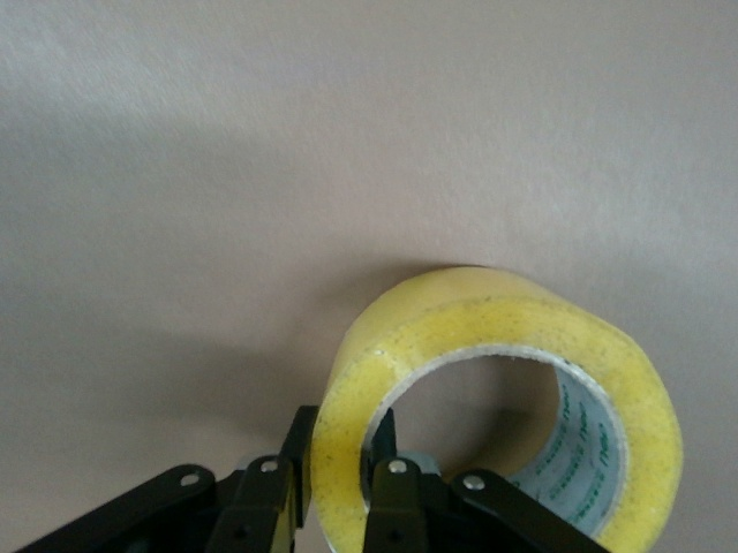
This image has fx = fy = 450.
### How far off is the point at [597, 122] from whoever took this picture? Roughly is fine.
Roughly 6 in

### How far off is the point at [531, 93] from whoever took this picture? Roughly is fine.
Roughly 6 in

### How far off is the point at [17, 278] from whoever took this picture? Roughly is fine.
Roughly 6 in

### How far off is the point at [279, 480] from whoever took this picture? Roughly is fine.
Roughly 4 in

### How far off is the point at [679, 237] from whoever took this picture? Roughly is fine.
Roughly 7 in

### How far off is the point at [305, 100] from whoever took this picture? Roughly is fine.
Roughly 6 in

